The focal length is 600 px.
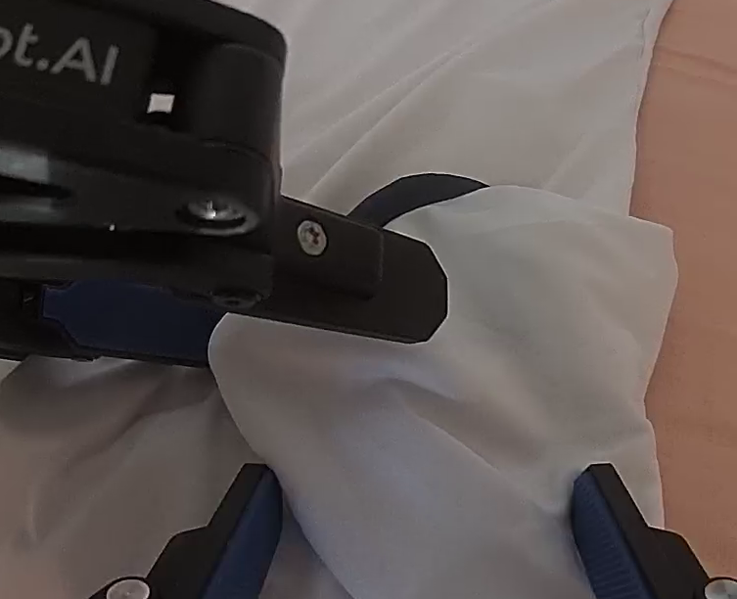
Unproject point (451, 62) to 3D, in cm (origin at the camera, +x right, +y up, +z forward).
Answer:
(2.8, 8.6, 20.4)

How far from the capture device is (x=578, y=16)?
227 millimetres

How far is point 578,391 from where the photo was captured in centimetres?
12.4

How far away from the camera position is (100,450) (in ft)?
0.442

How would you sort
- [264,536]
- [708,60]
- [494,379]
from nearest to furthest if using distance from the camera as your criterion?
[264,536] < [494,379] < [708,60]

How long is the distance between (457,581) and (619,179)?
0.416 feet

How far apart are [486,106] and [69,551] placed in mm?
178

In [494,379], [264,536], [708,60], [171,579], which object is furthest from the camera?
[708,60]

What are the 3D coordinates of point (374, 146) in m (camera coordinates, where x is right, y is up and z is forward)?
(0.001, 0.048, 0.185)

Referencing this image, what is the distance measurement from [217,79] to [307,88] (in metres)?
0.197

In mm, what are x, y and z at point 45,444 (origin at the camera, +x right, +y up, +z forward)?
(-84, -36, 136)

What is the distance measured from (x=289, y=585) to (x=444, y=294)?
67 millimetres

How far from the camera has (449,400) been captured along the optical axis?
0.124 metres

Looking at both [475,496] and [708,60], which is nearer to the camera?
[475,496]

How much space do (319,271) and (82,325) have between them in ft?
0.222

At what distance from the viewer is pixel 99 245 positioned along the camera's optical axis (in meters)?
0.065

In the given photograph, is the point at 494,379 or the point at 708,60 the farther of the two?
the point at 708,60

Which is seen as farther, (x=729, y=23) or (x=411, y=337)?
(x=729, y=23)

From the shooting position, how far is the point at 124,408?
14.0 cm

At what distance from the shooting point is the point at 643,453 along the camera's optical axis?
117 mm

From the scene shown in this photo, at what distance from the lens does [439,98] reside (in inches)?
7.65

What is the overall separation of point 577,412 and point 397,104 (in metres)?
0.123

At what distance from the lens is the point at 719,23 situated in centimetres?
24.7
